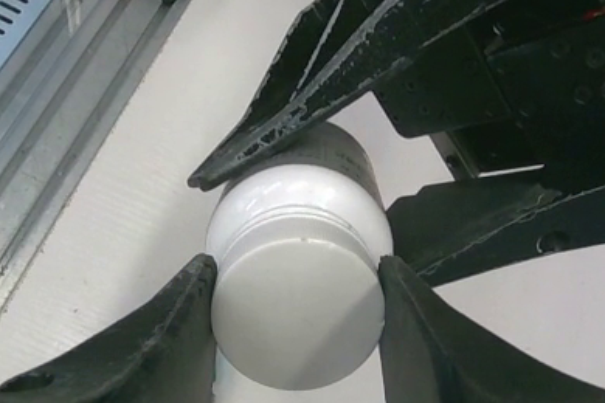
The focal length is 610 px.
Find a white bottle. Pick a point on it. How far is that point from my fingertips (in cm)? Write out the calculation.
Where the fingertips would meet: at (300, 271), depth ≈ 14.9 cm
White bottle: at (298, 233), depth ≈ 13.0 cm
Forward = object depth - fingertip depth = 13.0 - 14.9 = -1.9 cm
Right of the fingertips ≈ 0.0 cm
Down from the fingertips ≈ -1.0 cm
Total distance = sqrt(forward^2 + right^2 + down^2) = sqrt((-1.9)^2 + 0.0^2 + (-1.0)^2) = 2.1 cm
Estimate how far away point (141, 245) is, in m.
0.435
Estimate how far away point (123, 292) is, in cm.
42.2
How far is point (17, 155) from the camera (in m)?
0.425
